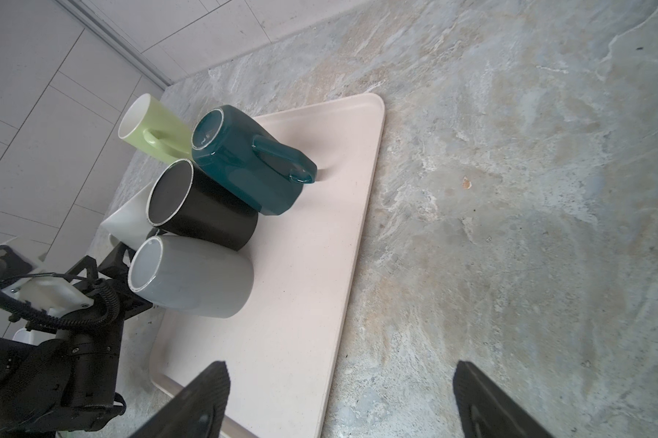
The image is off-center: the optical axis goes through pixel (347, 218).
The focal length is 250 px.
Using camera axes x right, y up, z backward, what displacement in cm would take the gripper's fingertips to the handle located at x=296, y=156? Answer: (-4.8, 12.6, -17.3)
